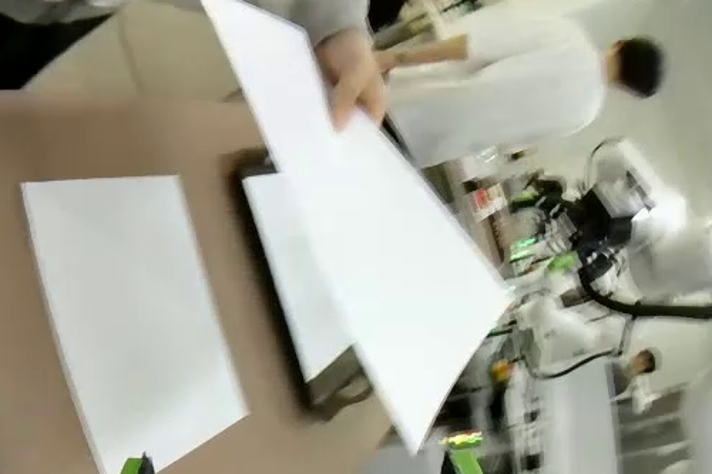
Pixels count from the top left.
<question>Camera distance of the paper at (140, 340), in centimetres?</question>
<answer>Approximately 49.7 cm</answer>
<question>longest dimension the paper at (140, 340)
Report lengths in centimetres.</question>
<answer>Approximately 29.8 cm</answer>
